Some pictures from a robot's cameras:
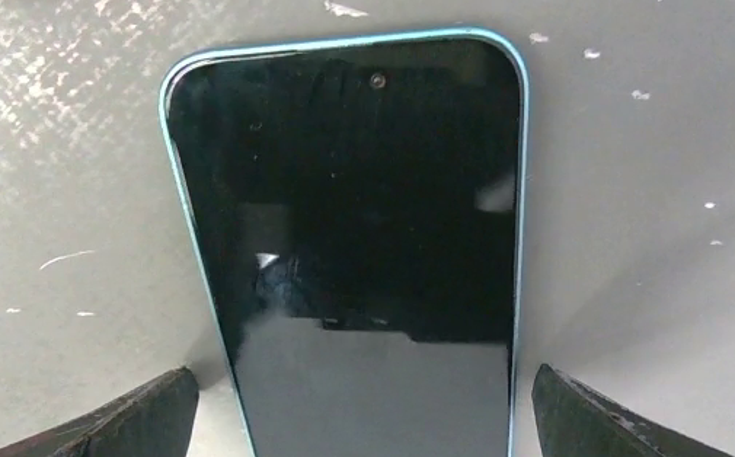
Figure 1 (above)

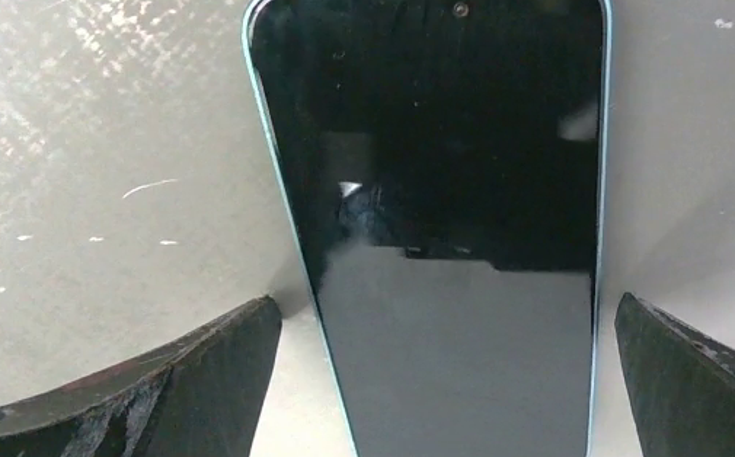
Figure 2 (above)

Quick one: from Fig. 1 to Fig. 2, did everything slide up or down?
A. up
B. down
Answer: A. up
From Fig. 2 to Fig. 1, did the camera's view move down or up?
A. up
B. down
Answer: A. up
